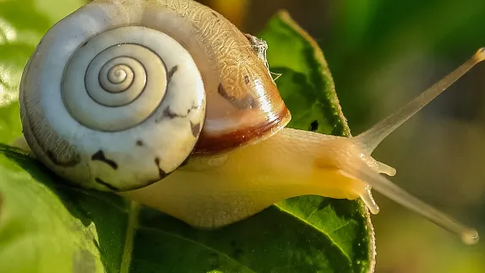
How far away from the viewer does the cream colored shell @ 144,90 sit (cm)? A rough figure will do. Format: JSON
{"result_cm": 5}
